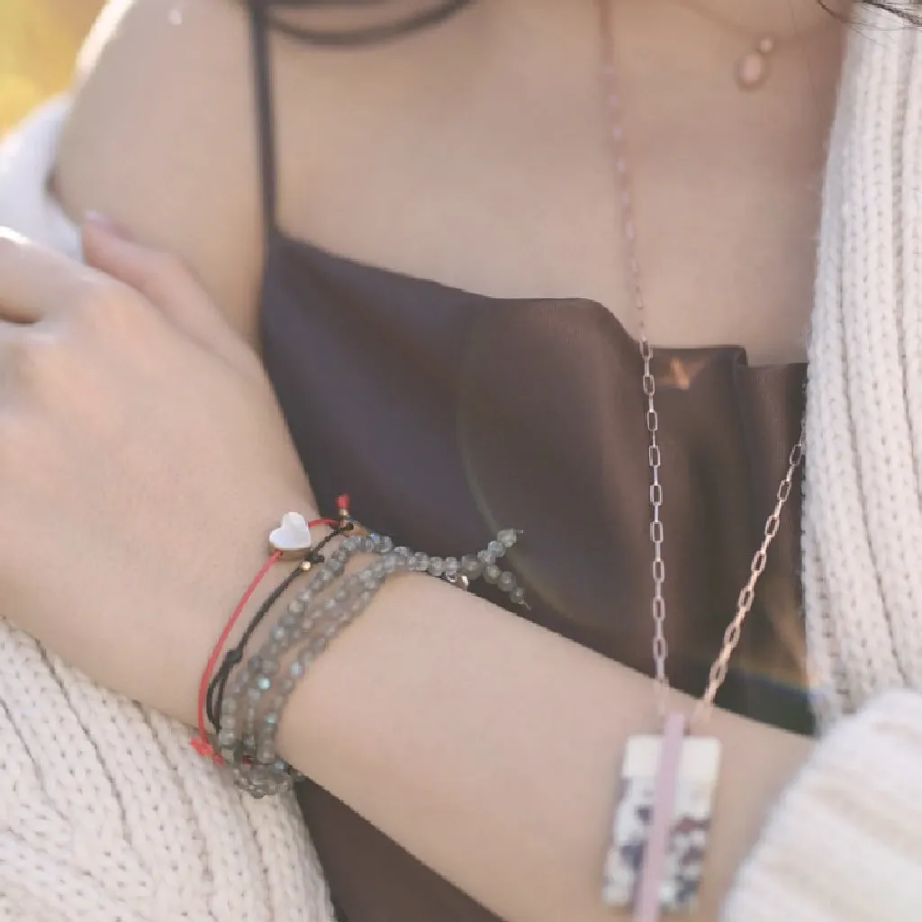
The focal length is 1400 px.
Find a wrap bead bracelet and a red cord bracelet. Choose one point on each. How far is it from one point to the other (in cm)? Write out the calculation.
Wrap bead bracelet: pixel (312, 636), depth ≈ 29.2 cm
Red cord bracelet: pixel (276, 555), depth ≈ 30.3 cm
Gap across the image ≈ 1.8 cm
Depth gap = 30.3 - 29.2 = 1.1 cm
Total distance = sqrt(gap across the image^2 + depth gap^2) = sqrt(1.8^2 + 1.1^2) = 2.1 cm
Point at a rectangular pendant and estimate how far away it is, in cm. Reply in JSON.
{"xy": [680, 822], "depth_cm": 25.9}
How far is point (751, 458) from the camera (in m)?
0.319
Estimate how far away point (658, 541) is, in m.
0.318
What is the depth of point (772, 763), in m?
0.272
